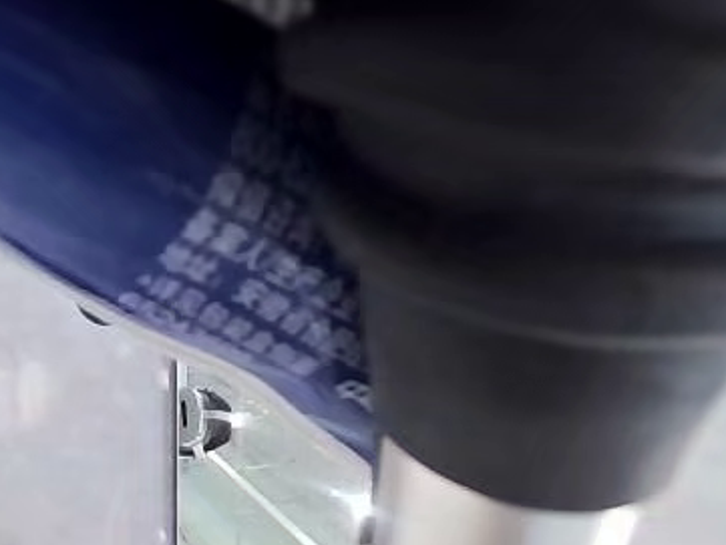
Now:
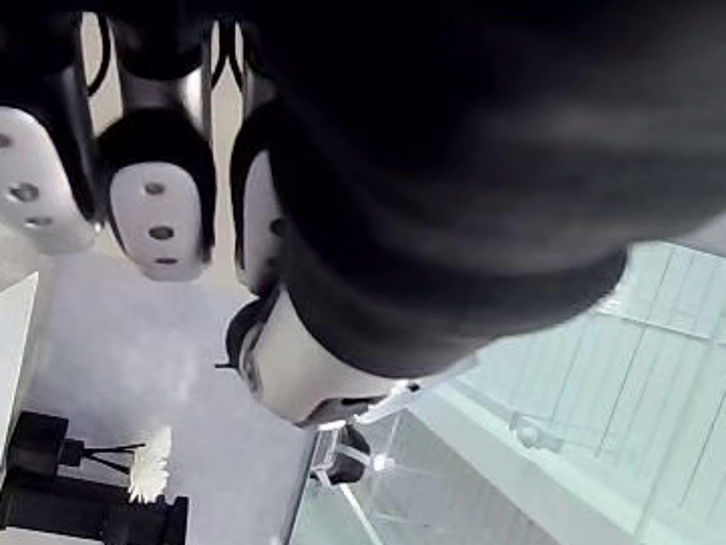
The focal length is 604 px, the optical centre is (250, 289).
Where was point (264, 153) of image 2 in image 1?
moved
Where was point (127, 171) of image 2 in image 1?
moved
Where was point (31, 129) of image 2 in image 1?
out of view
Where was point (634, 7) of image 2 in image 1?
on the gripper
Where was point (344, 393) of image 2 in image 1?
on the gripper
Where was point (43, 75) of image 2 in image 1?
moved
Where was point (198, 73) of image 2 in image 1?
out of view
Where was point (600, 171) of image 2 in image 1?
on the gripper
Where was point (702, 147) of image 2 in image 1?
on the gripper
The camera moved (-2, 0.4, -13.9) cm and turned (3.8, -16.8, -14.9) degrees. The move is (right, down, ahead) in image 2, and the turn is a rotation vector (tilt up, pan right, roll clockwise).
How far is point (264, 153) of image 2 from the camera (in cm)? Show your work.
In image 1: it moved, so can't triangulate
Estimated depth ~ 8.0 cm
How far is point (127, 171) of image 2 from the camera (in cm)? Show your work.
In image 1: it moved, so can't triangulate
Estimated depth ~ 9.6 cm
